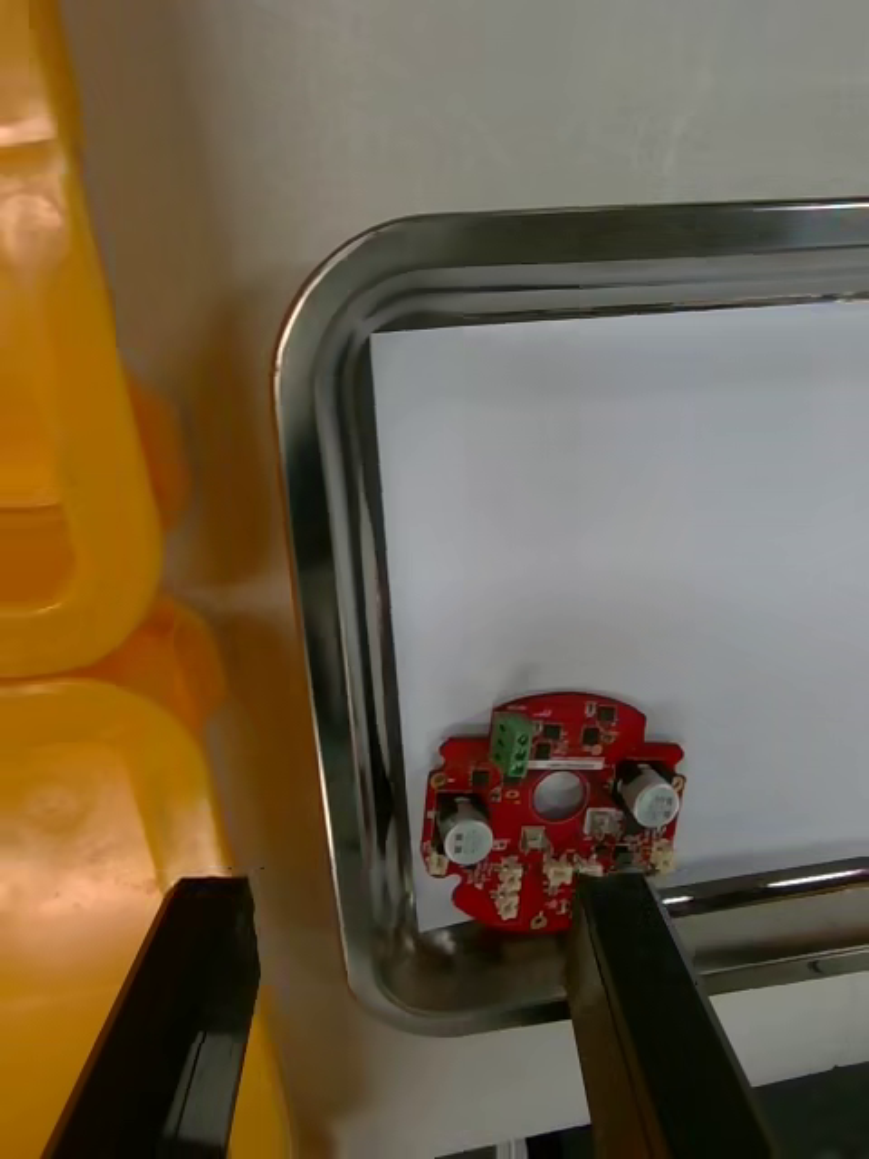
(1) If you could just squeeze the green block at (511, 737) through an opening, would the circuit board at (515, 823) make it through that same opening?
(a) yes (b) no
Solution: b
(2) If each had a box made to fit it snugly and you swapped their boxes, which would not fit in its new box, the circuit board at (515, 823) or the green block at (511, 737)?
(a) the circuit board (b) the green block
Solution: a
